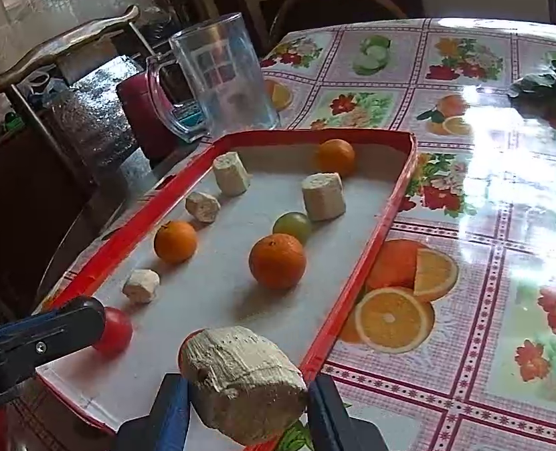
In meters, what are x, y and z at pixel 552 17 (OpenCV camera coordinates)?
(0.966, -0.763, 1.067)

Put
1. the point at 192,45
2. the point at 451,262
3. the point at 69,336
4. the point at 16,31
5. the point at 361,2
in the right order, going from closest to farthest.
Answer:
1. the point at 69,336
2. the point at 451,262
3. the point at 192,45
4. the point at 16,31
5. the point at 361,2

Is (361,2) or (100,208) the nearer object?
(100,208)

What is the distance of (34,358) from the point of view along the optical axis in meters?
0.145

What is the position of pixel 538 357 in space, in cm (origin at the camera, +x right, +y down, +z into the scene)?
(13.5, 6.2, 17.2)

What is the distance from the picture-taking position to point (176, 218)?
369 millimetres

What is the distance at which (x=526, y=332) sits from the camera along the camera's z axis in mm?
187

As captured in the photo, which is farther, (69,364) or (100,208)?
(100,208)

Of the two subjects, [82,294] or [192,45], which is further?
[192,45]

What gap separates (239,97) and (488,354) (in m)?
0.340

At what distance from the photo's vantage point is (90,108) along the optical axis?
0.751 meters

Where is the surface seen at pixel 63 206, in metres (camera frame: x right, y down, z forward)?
(-0.696, -0.080, 1.216)

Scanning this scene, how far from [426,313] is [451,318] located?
0.015 meters

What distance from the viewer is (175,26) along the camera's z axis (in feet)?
4.825

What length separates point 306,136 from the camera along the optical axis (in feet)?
1.249

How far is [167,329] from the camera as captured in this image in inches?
10.24

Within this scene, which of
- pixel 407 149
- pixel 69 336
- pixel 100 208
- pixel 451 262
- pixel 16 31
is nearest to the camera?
pixel 69 336

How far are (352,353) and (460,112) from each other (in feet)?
0.990

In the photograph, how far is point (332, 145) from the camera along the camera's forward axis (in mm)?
338

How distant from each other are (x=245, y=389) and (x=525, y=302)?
0.178m

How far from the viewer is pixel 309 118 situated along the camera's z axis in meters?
0.476

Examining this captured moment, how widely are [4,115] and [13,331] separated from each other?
1.333 metres

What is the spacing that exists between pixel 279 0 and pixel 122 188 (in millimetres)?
1619
